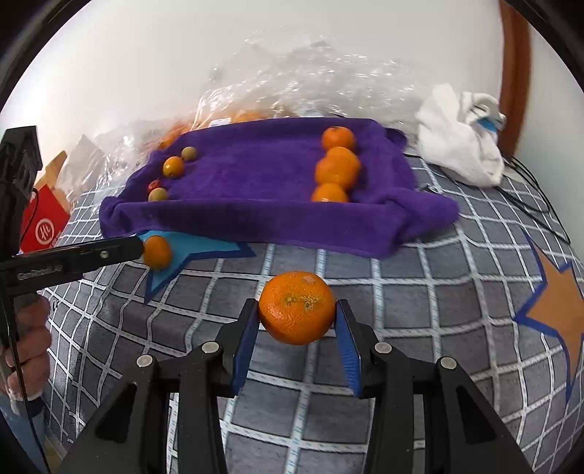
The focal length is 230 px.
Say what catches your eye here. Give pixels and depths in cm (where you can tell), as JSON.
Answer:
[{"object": "white cloth", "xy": [460, 139], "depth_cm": 18.6}, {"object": "red box", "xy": [44, 222]}]

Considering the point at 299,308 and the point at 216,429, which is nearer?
the point at 216,429

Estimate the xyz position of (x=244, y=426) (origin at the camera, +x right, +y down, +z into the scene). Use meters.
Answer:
(-0.031, 0.105, 0.099)

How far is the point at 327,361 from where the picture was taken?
12.6cm

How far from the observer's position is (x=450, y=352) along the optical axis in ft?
0.365

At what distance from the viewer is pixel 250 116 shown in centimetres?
35.7

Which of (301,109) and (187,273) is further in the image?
(301,109)

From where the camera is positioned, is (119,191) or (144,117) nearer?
(119,191)

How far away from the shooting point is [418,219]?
15.0 centimetres

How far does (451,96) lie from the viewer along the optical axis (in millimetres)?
204

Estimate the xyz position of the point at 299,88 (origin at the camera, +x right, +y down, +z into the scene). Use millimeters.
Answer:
(6, -294, 337)

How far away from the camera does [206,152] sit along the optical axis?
328 mm

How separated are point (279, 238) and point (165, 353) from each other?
132mm

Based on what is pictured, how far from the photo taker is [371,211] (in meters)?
0.155

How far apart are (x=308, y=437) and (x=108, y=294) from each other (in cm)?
22.8

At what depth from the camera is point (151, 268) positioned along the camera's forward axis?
0.625 feet

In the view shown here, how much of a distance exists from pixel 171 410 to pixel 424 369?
15.3cm

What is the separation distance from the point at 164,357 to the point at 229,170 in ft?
0.770
